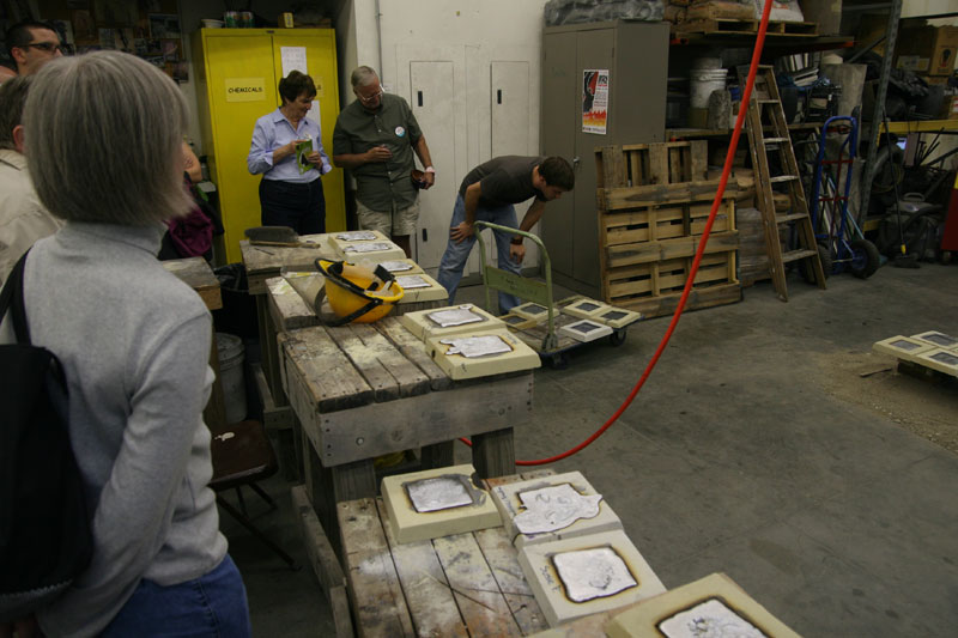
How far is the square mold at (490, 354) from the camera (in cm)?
228.3
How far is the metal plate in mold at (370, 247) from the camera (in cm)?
353.9
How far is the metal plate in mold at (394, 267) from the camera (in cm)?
327.9
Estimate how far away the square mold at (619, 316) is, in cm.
518.0
